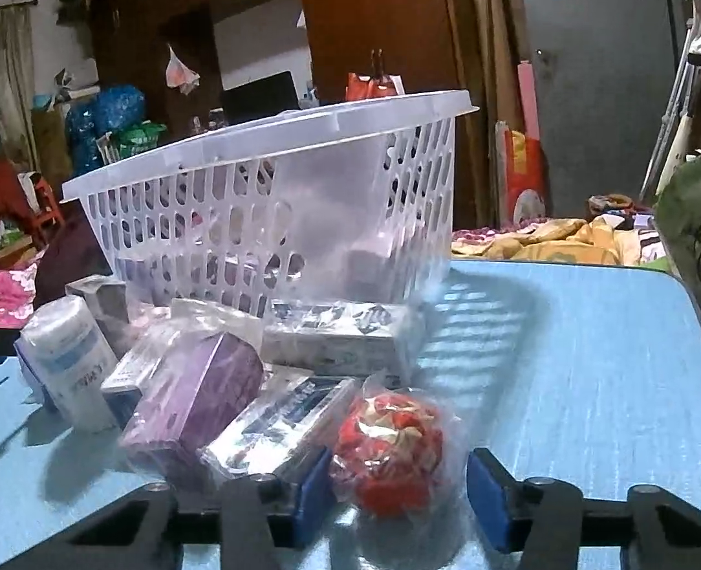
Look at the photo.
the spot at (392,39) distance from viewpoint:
2.159 m
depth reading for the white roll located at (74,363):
0.214 m
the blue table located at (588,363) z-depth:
0.210 m
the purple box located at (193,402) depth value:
0.166 m
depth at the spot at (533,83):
2.214 m
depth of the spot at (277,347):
0.223 m
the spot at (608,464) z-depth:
0.151 m
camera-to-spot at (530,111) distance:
2.298 m
